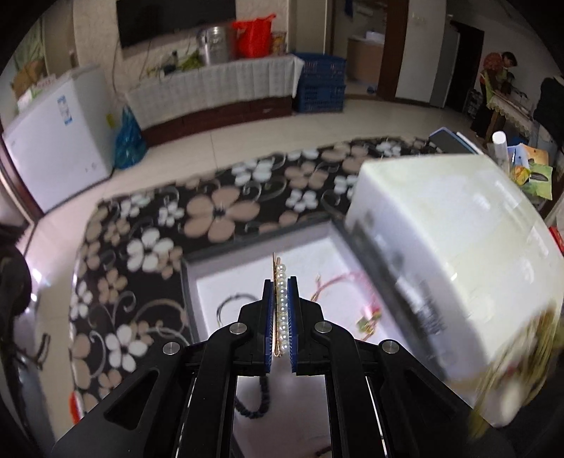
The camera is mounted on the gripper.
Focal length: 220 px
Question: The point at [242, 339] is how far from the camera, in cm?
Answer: Around 7.1 centimetres.

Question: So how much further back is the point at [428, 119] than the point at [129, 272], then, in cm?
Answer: Close to 165.4 centimetres.

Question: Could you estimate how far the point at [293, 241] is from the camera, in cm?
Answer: Around 23.8 centimetres.

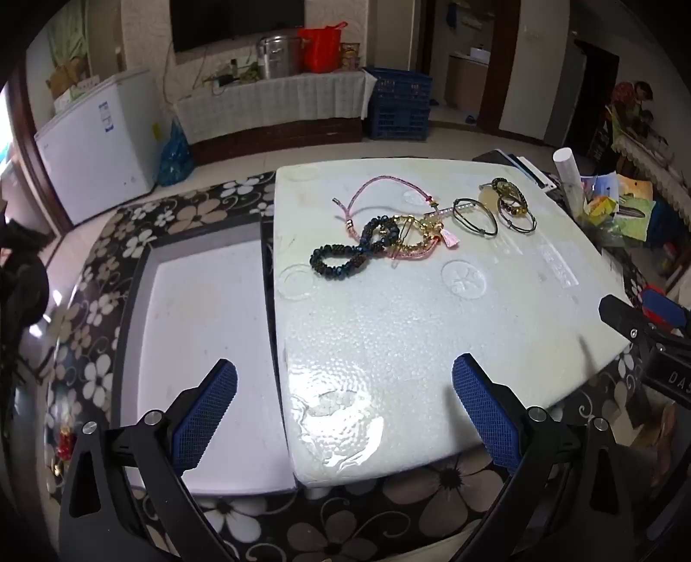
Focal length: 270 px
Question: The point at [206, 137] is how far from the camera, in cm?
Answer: Around 129.0 centimetres.

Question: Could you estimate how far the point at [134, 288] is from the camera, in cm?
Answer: Around 24.0 centimetres.

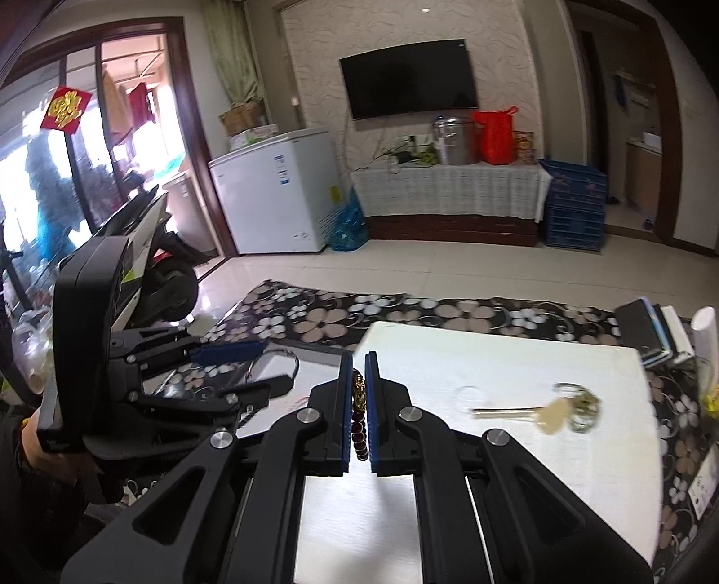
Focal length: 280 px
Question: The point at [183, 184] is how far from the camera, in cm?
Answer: Around 192.8 centimetres.

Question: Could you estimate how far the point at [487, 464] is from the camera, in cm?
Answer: Around 5.5 centimetres.

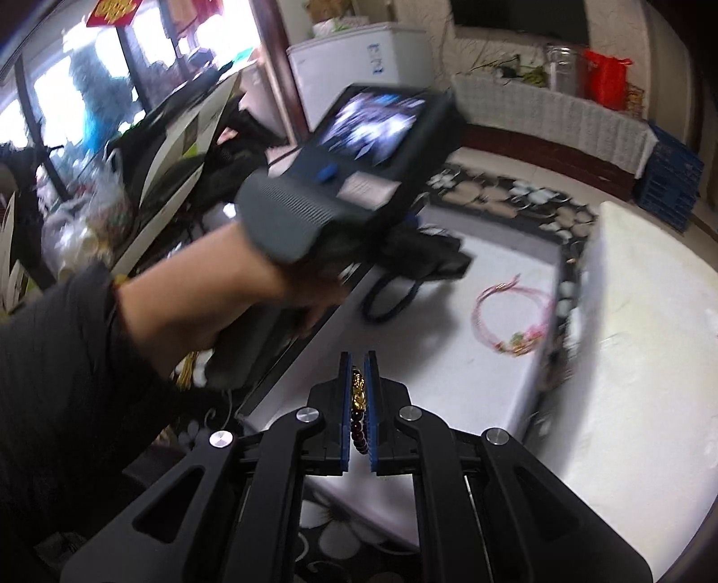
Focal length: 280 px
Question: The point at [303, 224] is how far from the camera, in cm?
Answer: Around 10.2 centimetres.

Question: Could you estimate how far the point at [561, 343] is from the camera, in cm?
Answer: Around 16.8 centimetres.

